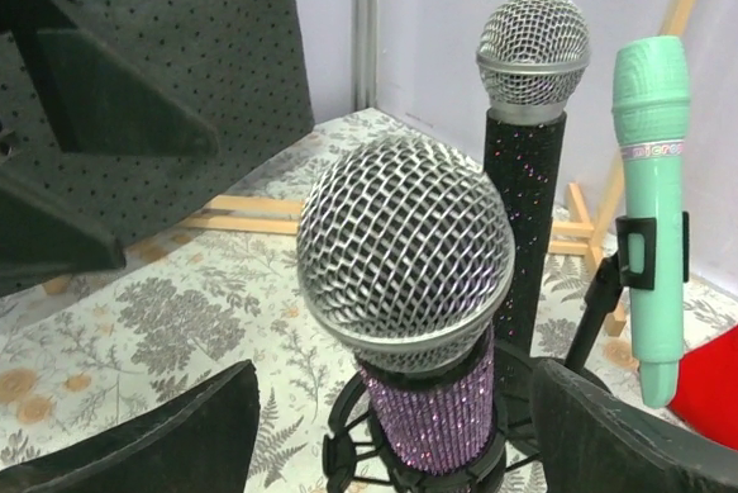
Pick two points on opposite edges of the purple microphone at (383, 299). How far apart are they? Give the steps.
True size ≈ 4.2 cm
Opposite edges: (301, 290), (492, 313)
Size in the image = sqrt((492 - 301)^2 + (313 - 290)^2) = 192 px
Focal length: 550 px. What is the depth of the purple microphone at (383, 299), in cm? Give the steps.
Depth = focal length * true size / size in the image = 550 * 4.2 / 192 = 12.0 cm
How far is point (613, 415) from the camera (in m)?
0.10
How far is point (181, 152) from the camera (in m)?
0.24
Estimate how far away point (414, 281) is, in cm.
11.1
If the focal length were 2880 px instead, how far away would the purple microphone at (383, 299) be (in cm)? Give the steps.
Depth = focal length * true size / size in the image = 2880 * 4.2 / 192 = 63.0 cm
